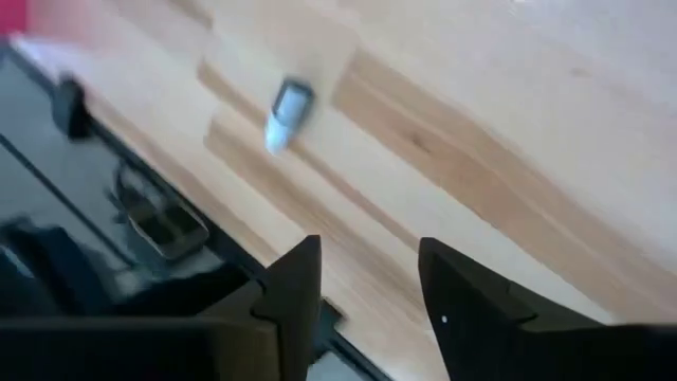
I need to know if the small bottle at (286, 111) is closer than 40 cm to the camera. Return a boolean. True
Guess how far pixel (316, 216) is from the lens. 24.2 cm.
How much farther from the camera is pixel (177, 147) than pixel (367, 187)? 6.0 cm.
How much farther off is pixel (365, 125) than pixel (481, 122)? 2.7 cm.
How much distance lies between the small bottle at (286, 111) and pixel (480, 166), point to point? 12.0 cm.
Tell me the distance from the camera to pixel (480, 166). 18.7 cm.
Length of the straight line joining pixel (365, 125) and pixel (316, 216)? 7.4 cm.
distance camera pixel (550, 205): 17.9 cm.
